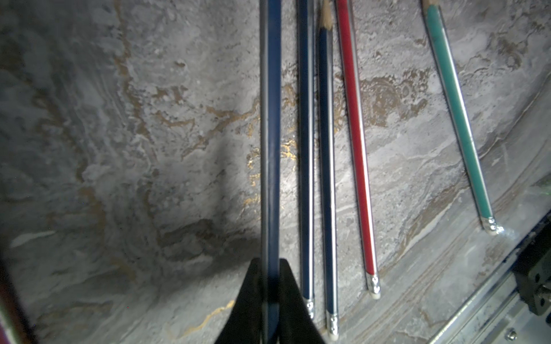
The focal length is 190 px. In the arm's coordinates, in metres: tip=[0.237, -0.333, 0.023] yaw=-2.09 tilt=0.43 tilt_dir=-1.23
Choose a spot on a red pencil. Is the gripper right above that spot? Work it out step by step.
Red pencil: at (345, 16)
Going straight down, the gripper lands at: (265, 256)
Gap right in the image: about 0.038 m
Gap up in the image: about 0.116 m
Image right, in the arm's axes = (cos(yaw), sin(yaw)) = (cos(-2.09), sin(-2.09)) = (-0.496, -0.868)
Image up, in the arm's axes = (-sin(yaw), cos(yaw)) = (0.868, -0.496)
Move = gap right * image right + gap up * image up = 0.038 * (-0.496, -0.868) + 0.116 * (0.868, -0.496) = (0.082, -0.091) m
Goal = tip + move = (0.237, -0.333) + (0.082, -0.091) = (0.319, -0.424) m
Distance to move = sqrt(0.082^2 + (-0.091)^2) = 0.122 m
Lined up (within 0.02 m)? 0.122 >= 0.02, so no
